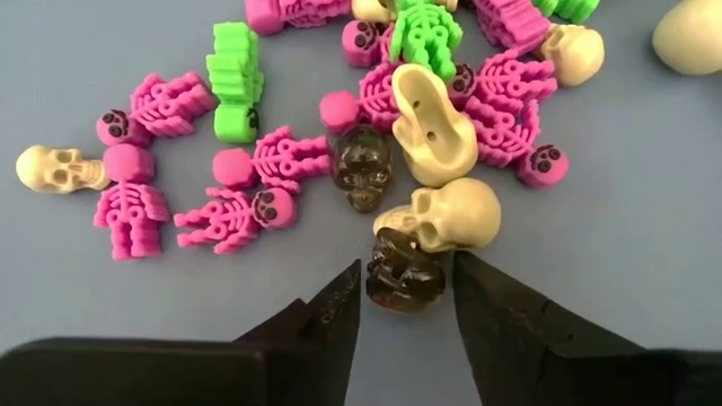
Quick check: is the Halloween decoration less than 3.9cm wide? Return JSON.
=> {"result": true}
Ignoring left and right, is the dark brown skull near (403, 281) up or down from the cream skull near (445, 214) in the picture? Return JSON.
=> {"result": "down"}
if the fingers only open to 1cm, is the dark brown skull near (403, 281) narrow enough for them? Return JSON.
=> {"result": false}
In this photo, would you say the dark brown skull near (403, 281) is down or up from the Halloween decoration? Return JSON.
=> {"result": "down"}
